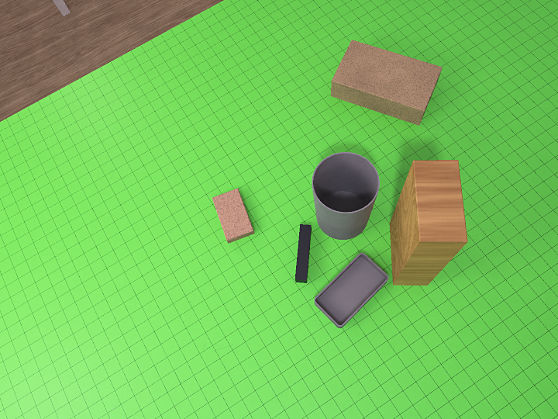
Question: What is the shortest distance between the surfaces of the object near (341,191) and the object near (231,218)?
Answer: approx. 0.07 m

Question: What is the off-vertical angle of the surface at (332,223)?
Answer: approx. 2 degrees

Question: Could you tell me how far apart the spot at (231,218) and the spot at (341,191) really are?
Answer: approx. 0.13 m

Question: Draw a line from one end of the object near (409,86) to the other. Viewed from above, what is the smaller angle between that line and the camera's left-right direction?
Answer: approx. 25 degrees

